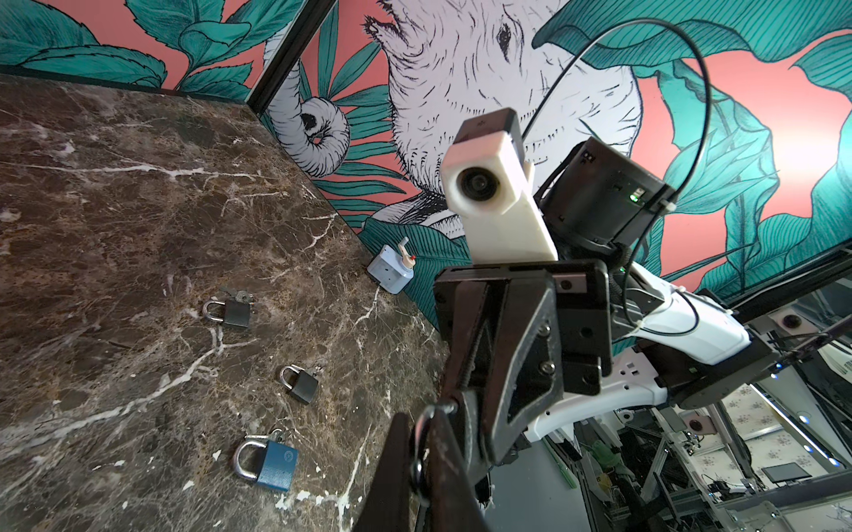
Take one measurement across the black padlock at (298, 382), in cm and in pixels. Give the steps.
True size ≈ 5.2 cm
Opposite edges: (281, 370), (314, 394)
Size in pixels = sqrt((314 - 281)^2 + (394 - 370)^2) = 41 px
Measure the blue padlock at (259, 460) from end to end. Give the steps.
True size ≈ 6.2 cm
Opposite edges: (235, 451), (293, 472)
Size in pixels = sqrt((293 - 235)^2 + (472 - 451)^2) = 62 px
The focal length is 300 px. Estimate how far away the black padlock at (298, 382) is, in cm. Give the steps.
Depth = focal length * true size / size in pixels = 300 * 5.2 / 41 = 38.0 cm
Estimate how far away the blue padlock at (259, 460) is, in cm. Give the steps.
Depth = focal length * true size / size in pixels = 300 * 6.2 / 62 = 30.0 cm
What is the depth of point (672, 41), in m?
0.511
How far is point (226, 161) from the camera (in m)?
0.516
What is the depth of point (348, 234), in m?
0.681
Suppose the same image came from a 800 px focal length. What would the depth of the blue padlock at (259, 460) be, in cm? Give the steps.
Depth = focal length * true size / size in pixels = 800 * 6.2 / 62 = 80.0 cm
